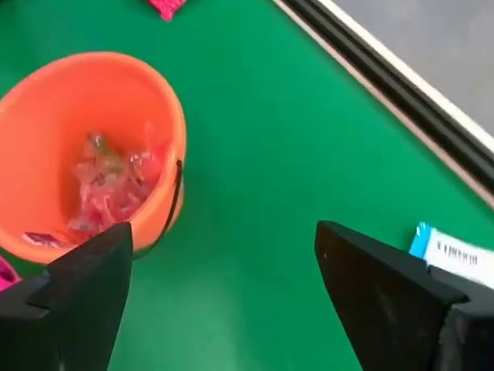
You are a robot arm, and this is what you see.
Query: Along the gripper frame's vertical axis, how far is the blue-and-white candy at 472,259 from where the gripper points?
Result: down by 11 centimeters
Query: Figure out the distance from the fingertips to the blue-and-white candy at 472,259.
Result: approx. 29 centimeters
